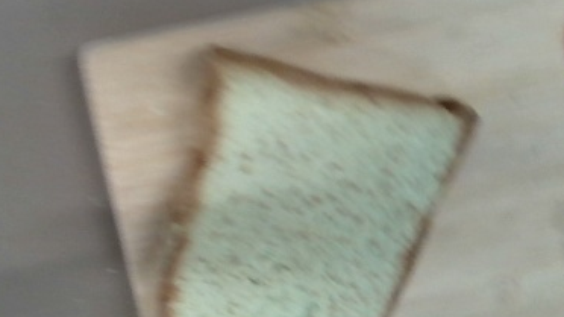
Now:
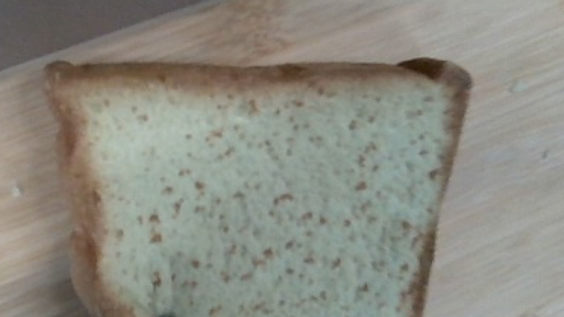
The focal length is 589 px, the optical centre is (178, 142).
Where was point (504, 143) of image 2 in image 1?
[502, 135]
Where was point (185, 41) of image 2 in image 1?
[279, 26]
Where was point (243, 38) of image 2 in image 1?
[318, 29]
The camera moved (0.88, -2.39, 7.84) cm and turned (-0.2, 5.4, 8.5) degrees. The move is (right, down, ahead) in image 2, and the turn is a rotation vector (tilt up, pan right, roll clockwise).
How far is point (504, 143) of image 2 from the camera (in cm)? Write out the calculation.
Match in image 1: (502, 135)
Lens distortion: small
Corrected for the turn = (502, 135) rotated by (0.2, -5.4, -8.5) degrees = (429, 92)
Parallax in x = 429 - 504 = -75 px
Pixels from centre = 429 - 178 = 251 px
Depth = (focal length * move right - pixels from centre * move ahead) / parallax = (589 * 0.88 - 251 * 7.84) / (-75) = (518.32 - 1967.84) / (-75) = -1449.52 / (-75) = 19.3 cm
